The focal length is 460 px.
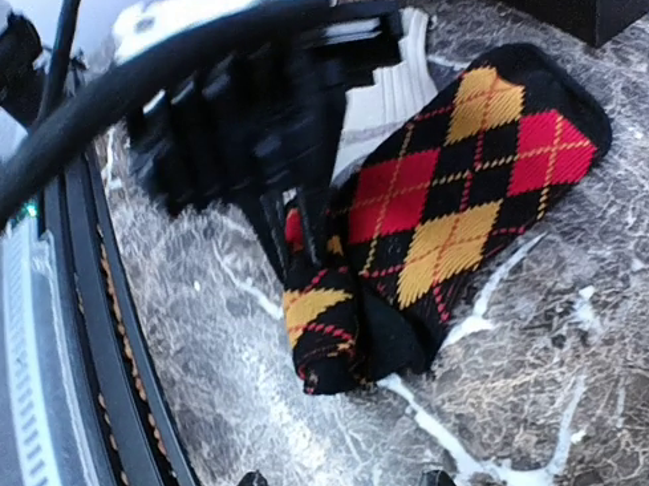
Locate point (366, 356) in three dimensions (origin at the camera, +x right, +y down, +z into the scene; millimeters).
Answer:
(16, 43, 168)

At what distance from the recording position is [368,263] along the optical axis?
0.625ft

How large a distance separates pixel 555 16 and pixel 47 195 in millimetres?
429

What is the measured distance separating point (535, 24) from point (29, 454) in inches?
16.07

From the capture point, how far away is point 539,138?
175 mm

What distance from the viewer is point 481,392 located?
0.152m

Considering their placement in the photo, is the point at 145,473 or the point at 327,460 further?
the point at 145,473

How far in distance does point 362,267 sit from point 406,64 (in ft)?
0.446

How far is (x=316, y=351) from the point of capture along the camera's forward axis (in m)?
0.154

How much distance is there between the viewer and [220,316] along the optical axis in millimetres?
217

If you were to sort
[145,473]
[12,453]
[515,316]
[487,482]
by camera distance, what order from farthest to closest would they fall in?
1. [12,453]
2. [145,473]
3. [515,316]
4. [487,482]

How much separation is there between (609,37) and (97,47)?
0.618 m

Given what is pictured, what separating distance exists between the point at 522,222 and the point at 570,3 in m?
0.140

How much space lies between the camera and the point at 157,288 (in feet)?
0.805

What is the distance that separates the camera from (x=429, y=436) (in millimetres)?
151

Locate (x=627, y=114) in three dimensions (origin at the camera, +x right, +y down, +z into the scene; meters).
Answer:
(0.147, -0.065, 0.182)

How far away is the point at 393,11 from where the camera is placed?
0.427ft

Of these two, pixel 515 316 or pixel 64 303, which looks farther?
pixel 64 303

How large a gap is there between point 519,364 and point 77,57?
68.5cm

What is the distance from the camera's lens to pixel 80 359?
0.799ft

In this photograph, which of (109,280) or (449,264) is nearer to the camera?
(449,264)

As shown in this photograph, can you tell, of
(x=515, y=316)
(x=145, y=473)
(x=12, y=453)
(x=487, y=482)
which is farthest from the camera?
(x=12, y=453)

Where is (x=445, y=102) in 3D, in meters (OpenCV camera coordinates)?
(0.054, -0.064, 0.195)
